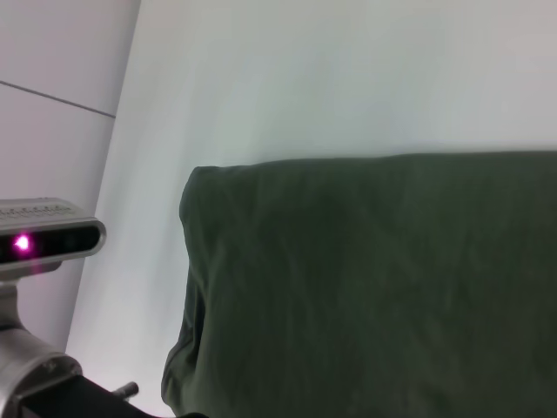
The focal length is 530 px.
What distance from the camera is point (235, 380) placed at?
390 millimetres

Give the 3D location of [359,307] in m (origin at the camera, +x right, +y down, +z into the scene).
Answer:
(0.045, 0.058, 0.314)

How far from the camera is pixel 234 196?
1.368ft

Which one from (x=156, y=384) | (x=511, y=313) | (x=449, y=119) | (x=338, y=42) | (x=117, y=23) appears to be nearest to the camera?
(x=511, y=313)

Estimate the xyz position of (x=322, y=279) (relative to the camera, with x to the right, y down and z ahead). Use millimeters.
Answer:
(25, 45, 343)

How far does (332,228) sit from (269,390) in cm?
12.1

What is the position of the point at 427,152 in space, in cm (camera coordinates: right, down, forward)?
(8.0, -3.2, 29.4)

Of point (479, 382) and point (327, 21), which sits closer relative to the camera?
point (479, 382)

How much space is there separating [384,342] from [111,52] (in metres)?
0.694

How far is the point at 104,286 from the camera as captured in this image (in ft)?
2.343

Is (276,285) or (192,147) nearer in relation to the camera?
(276,285)

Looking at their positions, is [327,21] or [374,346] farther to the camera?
[327,21]

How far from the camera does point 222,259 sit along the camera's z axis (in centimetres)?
42.8

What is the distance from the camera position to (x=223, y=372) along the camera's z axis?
0.401 m

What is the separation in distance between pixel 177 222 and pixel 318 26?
26.0cm

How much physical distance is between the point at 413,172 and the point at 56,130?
0.648m

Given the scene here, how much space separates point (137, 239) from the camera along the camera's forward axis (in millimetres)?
651

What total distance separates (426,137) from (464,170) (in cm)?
3.3

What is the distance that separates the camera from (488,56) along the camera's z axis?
10.71 inches

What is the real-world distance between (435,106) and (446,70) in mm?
20

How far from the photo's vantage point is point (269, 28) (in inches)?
18.20

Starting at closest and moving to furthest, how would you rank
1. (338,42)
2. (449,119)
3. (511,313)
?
1. (511,313)
2. (449,119)
3. (338,42)

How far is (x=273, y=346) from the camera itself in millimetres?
368
